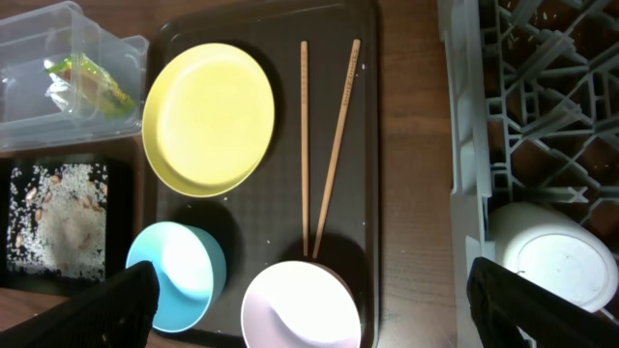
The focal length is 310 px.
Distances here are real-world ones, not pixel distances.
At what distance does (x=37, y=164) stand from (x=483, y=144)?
60.3 centimetres

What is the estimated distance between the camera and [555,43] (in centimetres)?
23.1

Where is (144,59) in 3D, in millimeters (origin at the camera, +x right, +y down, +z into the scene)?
(-220, -154, 423)

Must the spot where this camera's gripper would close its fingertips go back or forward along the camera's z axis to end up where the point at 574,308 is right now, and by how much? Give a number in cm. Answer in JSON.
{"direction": "back", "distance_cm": 3.1}

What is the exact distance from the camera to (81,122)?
36.4cm

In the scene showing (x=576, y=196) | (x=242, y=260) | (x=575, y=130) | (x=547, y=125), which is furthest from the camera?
(x=242, y=260)

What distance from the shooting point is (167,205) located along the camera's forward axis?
0.41 meters

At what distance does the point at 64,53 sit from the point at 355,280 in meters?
0.49

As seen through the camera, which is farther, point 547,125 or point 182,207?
point 182,207

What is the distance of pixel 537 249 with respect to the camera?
198 mm

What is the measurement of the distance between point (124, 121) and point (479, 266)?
44.2 centimetres

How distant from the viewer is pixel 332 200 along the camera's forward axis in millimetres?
338

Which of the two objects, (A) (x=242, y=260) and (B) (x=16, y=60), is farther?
(B) (x=16, y=60)

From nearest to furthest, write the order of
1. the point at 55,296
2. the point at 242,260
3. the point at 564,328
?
the point at 564,328 → the point at 242,260 → the point at 55,296

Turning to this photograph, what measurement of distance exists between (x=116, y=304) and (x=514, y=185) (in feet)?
1.00

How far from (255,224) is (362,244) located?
0.405 feet

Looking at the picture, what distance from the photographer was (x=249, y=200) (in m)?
0.37

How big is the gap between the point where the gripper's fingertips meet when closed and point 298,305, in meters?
0.27

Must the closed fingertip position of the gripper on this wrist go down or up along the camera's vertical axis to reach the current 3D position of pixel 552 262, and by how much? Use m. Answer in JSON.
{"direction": "down", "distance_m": 0.022}

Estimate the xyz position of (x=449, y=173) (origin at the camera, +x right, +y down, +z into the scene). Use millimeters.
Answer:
(140, 1, 307)

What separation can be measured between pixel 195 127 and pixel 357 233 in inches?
9.34

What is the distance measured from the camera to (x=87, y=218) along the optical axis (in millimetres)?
443

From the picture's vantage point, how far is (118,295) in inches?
3.02

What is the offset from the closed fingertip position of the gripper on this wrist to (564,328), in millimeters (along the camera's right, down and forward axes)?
(51, -4, -34)

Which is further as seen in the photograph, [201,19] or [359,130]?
[201,19]

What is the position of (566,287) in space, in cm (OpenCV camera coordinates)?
(16.0, 7.1, 19.1)

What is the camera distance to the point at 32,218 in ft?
1.57
